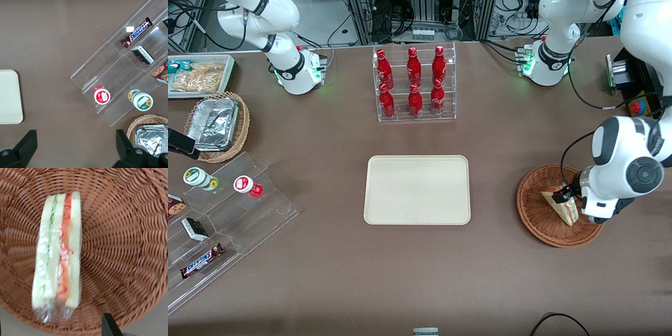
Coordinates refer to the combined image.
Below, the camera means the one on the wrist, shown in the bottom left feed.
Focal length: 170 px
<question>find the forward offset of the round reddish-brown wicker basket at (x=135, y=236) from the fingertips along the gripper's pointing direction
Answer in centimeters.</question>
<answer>10.1 centimeters</answer>
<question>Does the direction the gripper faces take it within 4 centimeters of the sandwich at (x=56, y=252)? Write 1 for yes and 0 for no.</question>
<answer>0</answer>
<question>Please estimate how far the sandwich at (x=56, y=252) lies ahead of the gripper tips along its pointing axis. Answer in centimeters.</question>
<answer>3.9 centimeters</answer>
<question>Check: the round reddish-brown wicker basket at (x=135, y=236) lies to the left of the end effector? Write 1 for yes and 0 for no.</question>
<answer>0</answer>
